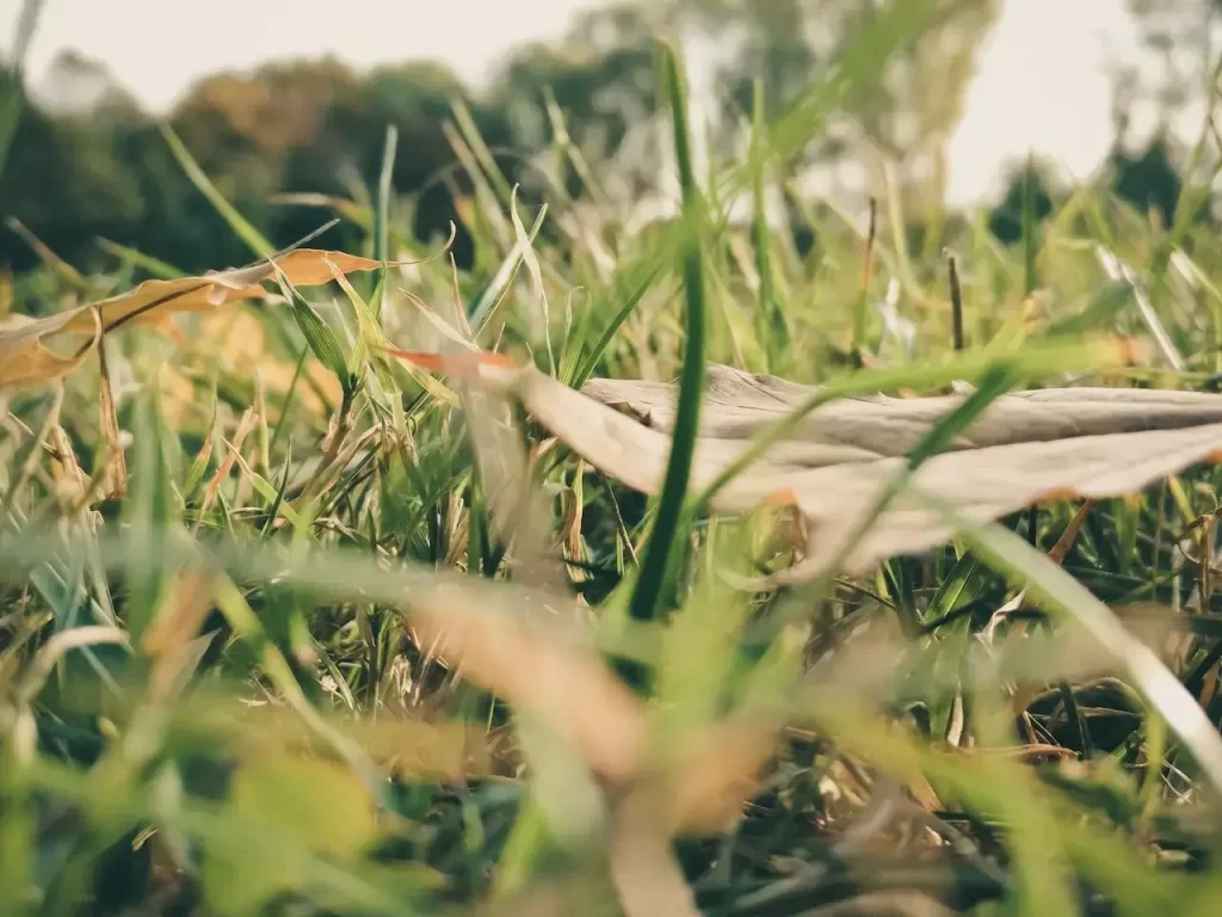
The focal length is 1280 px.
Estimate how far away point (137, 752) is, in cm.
13.6
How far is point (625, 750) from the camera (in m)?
0.136
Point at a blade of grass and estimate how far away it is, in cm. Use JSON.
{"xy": [692, 373], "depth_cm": 15.4}
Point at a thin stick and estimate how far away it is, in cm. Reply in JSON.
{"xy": [956, 301], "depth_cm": 31.3}
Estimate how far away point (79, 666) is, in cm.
16.3
